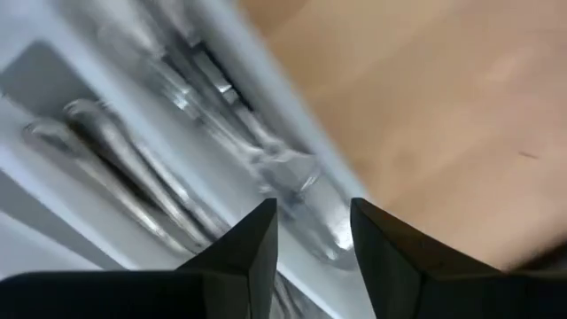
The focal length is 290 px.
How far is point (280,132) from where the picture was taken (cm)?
16.1 centimetres
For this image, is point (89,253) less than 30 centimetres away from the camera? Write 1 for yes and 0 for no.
1
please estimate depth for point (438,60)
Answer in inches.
6.1 inches
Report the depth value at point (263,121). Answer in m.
0.156 metres
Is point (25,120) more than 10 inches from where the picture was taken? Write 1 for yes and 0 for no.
0
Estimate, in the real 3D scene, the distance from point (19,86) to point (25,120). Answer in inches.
0.6 inches
